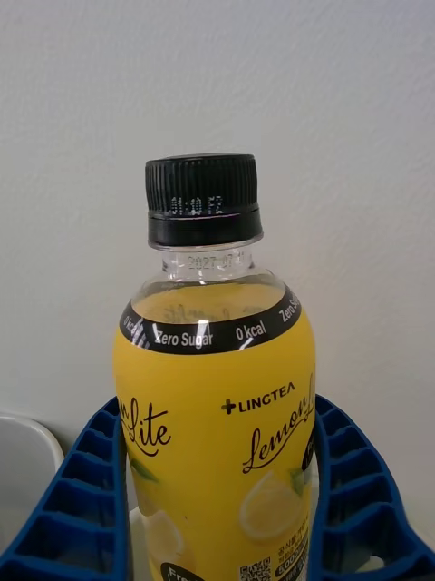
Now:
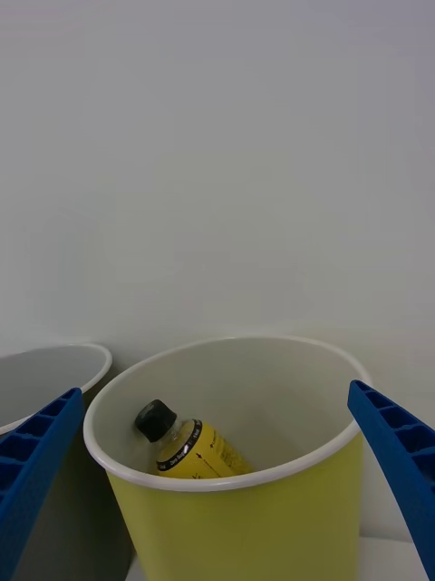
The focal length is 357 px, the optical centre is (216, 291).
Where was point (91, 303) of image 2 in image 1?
[38, 374]
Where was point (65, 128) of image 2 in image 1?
out of view
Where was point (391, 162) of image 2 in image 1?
out of view
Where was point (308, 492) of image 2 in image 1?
out of view
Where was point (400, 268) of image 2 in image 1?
out of view
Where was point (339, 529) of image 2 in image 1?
out of view
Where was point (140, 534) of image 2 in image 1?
out of view
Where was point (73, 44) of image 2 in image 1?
out of view
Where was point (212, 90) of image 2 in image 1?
out of view
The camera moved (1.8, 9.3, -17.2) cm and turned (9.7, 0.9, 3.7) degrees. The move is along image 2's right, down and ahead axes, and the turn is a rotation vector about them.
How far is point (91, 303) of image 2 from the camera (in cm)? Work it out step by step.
Same point in image 1: (38, 374)
Lens distortion: small
With the camera's turn undone = (38, 374) rotated by (-9.7, -0.9, -3.7) degrees = (28, 455)
Disparity in y = 455 - 303 = 152 px
Pixels from centre = 455 - 291 = 164 px
Depth = (focal length · move down - pixels from centre · move ahead) / disparity = (357 · 9.3 - 164 · (-17.2)) / 152 = (3320.1 - (-2820.8)) / 152 = 6140.9 / 152 = 40.4 cm
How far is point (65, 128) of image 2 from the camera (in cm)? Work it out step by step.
Same point in image 1: out of view, so can't triangulate
Estimated depth ≈ 35.9 cm
